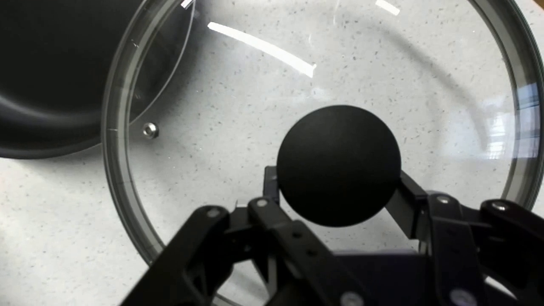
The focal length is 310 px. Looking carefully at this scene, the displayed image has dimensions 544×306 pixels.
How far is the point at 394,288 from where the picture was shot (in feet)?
0.265

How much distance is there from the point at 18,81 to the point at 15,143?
66 millimetres

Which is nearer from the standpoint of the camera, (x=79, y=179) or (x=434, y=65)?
(x=434, y=65)

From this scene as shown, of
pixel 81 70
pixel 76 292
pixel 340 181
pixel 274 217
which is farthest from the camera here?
pixel 76 292

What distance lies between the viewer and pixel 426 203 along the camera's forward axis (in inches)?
4.85

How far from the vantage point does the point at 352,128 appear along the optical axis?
14.7 centimetres

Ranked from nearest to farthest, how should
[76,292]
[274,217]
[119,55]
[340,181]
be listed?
1. [274,217]
2. [340,181]
3. [119,55]
4. [76,292]

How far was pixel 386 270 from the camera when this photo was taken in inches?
3.45

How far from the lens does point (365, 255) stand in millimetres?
94

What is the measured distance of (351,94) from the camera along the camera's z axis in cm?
28.9

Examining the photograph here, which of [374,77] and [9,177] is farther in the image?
[9,177]

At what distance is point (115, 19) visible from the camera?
0.269m

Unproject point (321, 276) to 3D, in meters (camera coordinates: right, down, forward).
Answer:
(0.012, 0.031, 0.076)

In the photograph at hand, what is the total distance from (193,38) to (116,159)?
0.440 feet

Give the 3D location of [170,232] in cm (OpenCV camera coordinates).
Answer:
(-10.9, 8.7, 32.3)

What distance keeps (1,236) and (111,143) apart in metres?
0.239

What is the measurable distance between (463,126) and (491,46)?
0.073m

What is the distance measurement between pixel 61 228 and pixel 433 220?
1.171 feet

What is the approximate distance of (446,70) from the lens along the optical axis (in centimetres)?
28.3

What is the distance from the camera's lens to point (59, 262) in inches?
13.03

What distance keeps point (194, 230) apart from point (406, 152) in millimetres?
251

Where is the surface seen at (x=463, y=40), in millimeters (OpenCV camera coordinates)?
(168, -97, 277)

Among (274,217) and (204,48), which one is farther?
(204,48)
